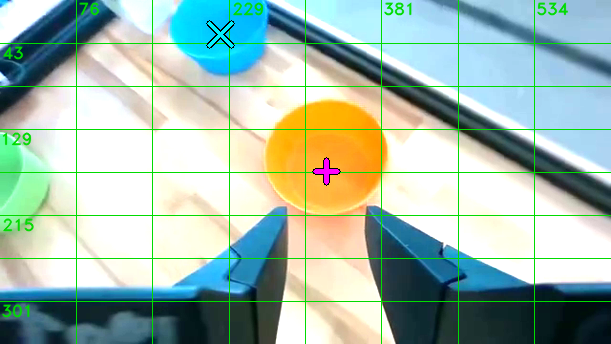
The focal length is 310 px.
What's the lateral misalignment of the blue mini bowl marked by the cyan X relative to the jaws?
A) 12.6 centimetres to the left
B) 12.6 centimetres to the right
A)
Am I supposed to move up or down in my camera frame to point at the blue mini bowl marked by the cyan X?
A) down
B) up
B)
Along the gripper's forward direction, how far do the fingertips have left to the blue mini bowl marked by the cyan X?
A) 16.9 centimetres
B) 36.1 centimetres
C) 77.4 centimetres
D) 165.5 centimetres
B)
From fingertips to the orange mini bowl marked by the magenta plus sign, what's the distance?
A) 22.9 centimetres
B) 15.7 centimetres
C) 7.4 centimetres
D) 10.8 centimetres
A)
